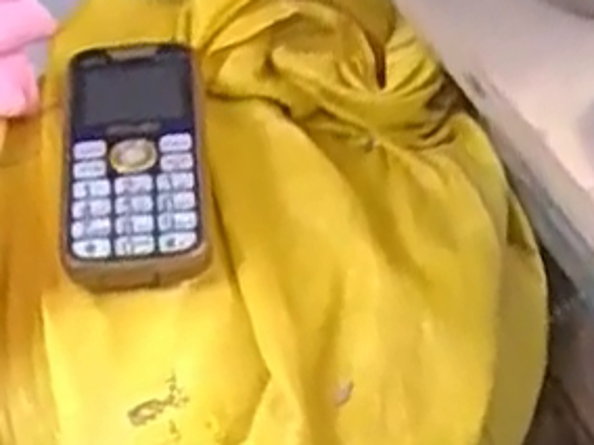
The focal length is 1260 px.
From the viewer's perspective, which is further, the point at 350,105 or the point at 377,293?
the point at 350,105

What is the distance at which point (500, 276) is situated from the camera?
0.539 metres

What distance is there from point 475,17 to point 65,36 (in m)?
0.198

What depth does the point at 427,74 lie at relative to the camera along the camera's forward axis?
0.577 metres

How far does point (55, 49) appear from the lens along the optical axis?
59.8cm

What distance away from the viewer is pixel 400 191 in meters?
0.578

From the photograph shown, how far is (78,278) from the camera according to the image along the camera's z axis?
494mm

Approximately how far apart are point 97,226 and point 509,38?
7.31 inches

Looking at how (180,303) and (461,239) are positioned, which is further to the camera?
(461,239)

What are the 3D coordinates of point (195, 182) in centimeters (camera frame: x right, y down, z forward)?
(-4.2, -1.6, 52.2)

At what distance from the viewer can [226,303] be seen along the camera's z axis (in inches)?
19.61

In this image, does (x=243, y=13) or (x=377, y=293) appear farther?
(x=243, y=13)

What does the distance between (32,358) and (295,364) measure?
4.04 inches

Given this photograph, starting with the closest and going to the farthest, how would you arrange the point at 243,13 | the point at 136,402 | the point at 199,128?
1. the point at 136,402
2. the point at 199,128
3. the point at 243,13

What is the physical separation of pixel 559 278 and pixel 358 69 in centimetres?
13.6

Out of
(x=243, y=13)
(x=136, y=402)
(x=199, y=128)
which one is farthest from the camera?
(x=243, y=13)

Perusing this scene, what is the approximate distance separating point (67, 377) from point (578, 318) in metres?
0.238

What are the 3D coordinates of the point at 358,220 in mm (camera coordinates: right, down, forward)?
(27, -1, 544)

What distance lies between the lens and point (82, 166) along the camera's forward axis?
0.533 metres

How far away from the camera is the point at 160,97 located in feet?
1.766

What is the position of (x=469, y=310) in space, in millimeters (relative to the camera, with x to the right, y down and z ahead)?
(71, 36, 518)

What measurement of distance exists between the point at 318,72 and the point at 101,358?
0.186 metres

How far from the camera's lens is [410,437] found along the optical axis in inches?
18.68
